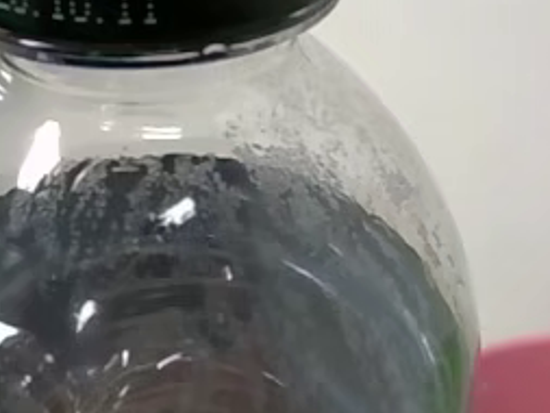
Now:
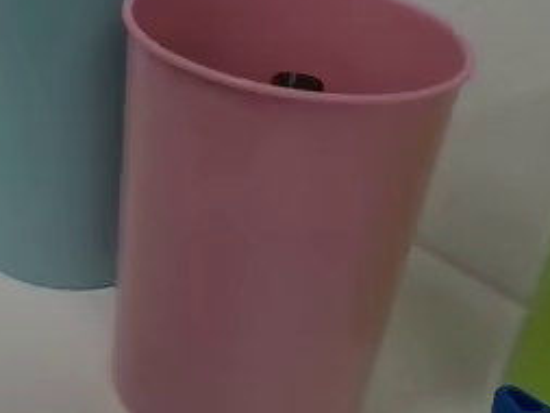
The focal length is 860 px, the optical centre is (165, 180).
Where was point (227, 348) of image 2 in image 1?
out of view
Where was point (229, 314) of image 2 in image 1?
out of view
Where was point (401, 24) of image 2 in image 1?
out of view
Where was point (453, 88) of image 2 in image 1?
out of view
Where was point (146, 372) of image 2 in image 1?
out of view
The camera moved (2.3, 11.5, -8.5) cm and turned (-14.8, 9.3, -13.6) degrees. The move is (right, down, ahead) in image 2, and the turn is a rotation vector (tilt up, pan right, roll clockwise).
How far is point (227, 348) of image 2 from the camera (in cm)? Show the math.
In image 1: out of view, so can't triangulate
Depth by eye ≈ 41.0 cm
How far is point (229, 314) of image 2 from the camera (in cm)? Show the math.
In image 1: out of view, so can't triangulate
Depth by eye ≈ 39.9 cm
